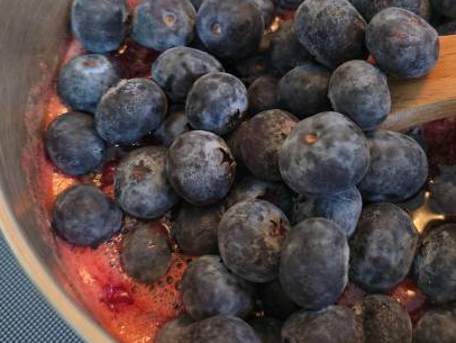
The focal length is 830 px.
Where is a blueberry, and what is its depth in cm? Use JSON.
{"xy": [324, 155], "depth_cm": 15.3}
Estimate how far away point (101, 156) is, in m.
0.184
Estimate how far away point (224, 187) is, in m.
0.168
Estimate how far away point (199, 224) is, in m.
0.169
